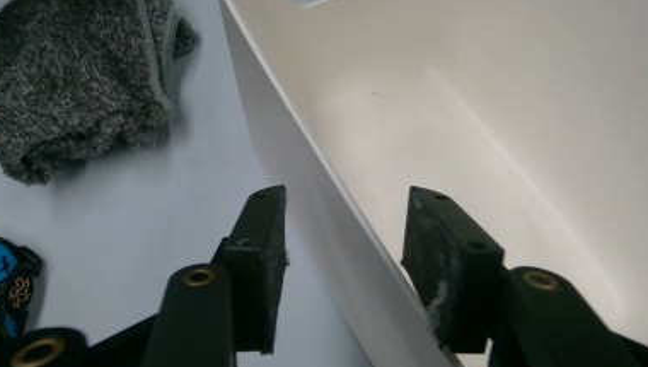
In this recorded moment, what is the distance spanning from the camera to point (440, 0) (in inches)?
10.19

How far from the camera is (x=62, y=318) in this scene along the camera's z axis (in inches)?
8.14

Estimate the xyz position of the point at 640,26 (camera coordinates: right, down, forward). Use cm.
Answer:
(15.8, -7.9, 19.2)

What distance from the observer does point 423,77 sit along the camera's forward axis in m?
0.294

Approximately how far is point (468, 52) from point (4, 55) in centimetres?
31.8

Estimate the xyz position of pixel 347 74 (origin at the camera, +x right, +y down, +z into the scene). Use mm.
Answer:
(17, -81, 275)

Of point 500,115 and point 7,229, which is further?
point 500,115

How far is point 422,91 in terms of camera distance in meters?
0.290

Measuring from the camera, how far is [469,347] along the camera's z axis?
76mm

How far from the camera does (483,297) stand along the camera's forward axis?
0.072m

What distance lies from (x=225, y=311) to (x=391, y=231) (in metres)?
0.194

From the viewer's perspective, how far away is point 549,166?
0.827 feet

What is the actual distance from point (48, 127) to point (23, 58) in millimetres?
48

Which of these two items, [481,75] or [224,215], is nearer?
[224,215]

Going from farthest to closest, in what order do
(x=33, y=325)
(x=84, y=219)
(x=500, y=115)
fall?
(x=500, y=115)
(x=84, y=219)
(x=33, y=325)

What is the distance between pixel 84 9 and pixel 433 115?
24.9 cm

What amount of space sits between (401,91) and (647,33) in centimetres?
14.1

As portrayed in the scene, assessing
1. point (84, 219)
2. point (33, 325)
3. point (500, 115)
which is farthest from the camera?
point (500, 115)

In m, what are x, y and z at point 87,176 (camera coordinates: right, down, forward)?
(-0.159, -0.005, 0.242)

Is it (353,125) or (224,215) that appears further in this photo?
(353,125)

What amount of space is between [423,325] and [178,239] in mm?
189

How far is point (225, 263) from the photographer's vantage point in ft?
0.229

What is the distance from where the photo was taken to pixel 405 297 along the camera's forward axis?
8.3cm
